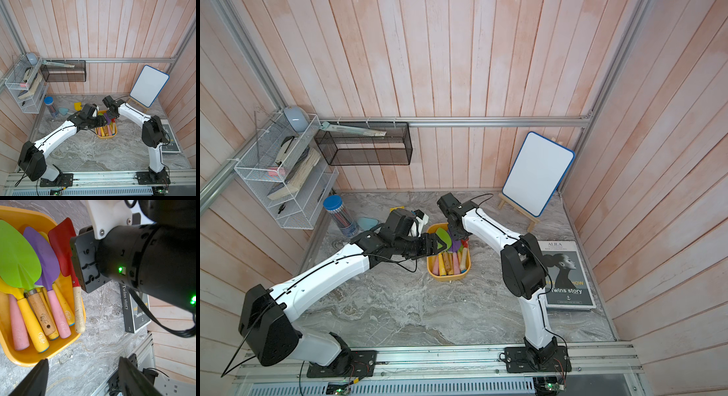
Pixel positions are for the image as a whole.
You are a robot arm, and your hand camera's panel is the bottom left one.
**Question:** What about the purple blade at pixel 43,256, within 300 millimeters of the jaw tips? (yes/no)
**Answer:** Yes

**Question:** What about the red shovel at pixel 61,242, within 120 millimeters of the jaw tips? (yes/no)
**Answer:** No

**Question:** What about the wooden handle at pixel 79,308, within 80 millimeters of the jaw tips? (yes/no)
**Answer:** No

**Question:** What about the green blade at pixel 14,256, within 440 millimeters of the jaw tips? (yes/no)
**Answer:** Yes

